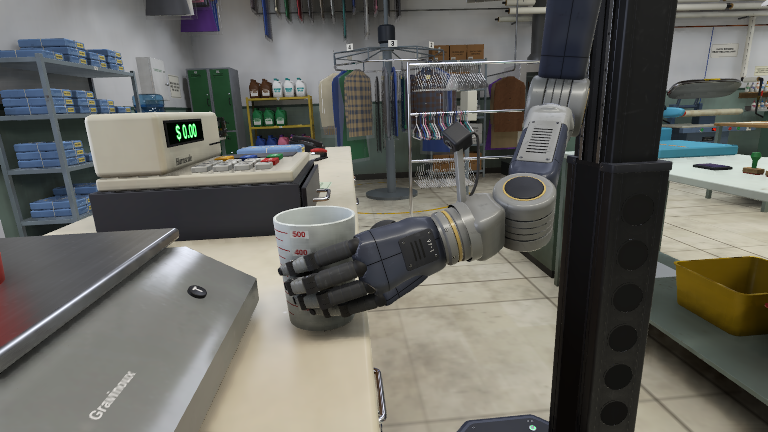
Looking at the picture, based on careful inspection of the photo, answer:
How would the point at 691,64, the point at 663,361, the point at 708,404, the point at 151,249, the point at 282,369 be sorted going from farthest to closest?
the point at 691,64 → the point at 663,361 → the point at 708,404 → the point at 151,249 → the point at 282,369

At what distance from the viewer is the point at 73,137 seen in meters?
3.470

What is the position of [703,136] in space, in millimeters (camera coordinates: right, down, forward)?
(5079, -1264, 6570)

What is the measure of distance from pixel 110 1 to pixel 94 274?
5.058m

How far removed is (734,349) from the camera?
62.93 inches

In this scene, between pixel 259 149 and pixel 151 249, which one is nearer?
pixel 151 249

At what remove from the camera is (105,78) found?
3985 millimetres

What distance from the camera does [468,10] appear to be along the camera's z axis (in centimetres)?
651.7

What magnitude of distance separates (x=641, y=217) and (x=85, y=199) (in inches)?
136.60

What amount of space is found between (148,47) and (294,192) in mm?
5258

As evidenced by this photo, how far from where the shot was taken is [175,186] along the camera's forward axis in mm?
773

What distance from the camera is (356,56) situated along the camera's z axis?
257.53 inches

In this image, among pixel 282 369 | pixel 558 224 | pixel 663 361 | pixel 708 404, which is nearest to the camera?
pixel 282 369

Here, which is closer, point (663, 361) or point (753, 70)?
point (663, 361)

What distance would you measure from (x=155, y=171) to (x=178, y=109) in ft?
18.468

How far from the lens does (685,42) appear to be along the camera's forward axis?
6936mm

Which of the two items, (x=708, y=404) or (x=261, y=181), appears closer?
(x=261, y=181)

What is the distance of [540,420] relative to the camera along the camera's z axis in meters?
1.211

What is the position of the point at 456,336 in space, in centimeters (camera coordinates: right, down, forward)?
(37.5, 62.2, 213.5)

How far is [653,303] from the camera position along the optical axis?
198.2cm

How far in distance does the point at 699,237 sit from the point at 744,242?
291 millimetres

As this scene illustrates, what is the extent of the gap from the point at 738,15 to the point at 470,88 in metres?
6.590

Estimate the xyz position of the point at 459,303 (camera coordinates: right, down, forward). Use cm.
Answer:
(45.5, 52.7, 249.1)
